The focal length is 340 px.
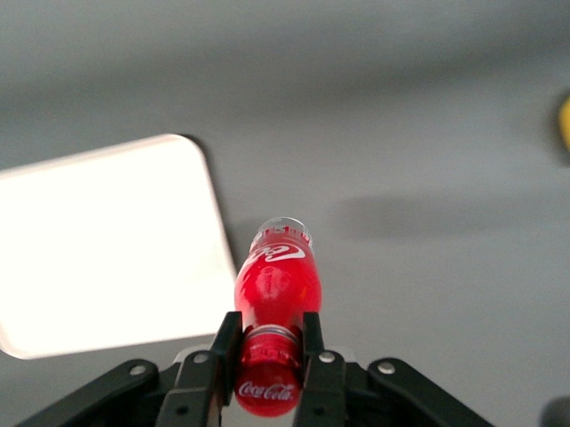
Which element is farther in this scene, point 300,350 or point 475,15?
point 475,15

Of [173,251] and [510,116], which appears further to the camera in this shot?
[173,251]

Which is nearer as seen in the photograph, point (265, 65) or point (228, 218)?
point (265, 65)

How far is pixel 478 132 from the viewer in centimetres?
37.6

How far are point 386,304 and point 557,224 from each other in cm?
21.8

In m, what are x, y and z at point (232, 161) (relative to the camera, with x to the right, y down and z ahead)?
(-0.067, -0.062, 0.406)

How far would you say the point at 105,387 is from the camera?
0.311 feet

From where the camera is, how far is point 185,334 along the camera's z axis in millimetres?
468

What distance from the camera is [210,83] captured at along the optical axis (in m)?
0.386

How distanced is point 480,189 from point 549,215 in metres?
0.087

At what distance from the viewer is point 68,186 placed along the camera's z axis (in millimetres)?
428

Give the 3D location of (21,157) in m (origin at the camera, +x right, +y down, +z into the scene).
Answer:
(-0.333, -0.070, 0.423)

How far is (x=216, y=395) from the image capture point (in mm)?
107

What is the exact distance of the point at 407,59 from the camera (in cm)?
36.4

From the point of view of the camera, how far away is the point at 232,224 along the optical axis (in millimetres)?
425

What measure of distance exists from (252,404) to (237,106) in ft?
1.096

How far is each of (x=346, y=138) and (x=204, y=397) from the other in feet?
1.120

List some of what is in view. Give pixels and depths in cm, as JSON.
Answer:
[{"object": "bottle", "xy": [276, 285], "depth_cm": 16.0}, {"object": "cream-white tray", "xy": [107, 249], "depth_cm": 44.5}]
